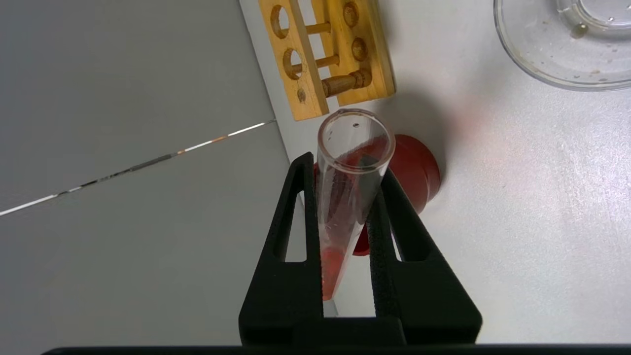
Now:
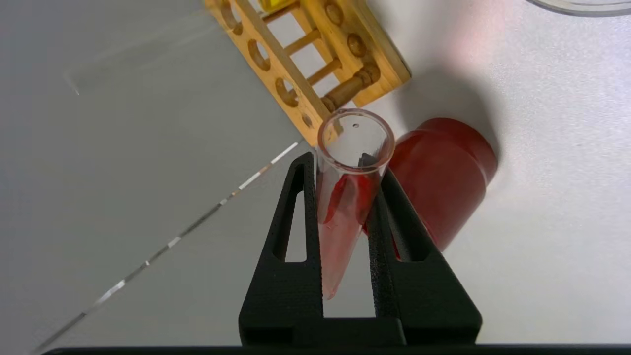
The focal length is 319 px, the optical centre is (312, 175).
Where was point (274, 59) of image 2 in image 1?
[293, 31]
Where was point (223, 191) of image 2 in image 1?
[182, 143]
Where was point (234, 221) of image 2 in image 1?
[183, 175]
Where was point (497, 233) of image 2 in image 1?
hidden
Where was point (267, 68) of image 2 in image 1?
[282, 36]
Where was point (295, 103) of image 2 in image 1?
[295, 77]
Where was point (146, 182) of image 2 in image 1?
[105, 107]
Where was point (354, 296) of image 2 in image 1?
hidden
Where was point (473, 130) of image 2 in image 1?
[429, 153]
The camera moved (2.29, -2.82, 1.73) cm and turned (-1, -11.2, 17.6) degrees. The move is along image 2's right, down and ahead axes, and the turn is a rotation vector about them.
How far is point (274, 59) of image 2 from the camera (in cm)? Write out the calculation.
Match in image 1: (293, 31)
Lens distortion: small
Corrected for the turn = (293, 31) rotated by (1, 11.2, -17.6) degrees = (311, 28)
Disparity in x = 311 - 274 = 37 px
Pixels from centre = 311 - 312 = -1 px
Depth = (focal length * move right - pixels from centre * move ahead) / disparity = (319 * 2.29 - (-1) * 1.73) / 37 = (730.51 - (-1.73)) / 37 = 732.24 / 37 = 19.8 cm
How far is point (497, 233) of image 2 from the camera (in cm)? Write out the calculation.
Match in image 1: hidden, so can't triangulate
Estimated depth ≈ 28.9 cm
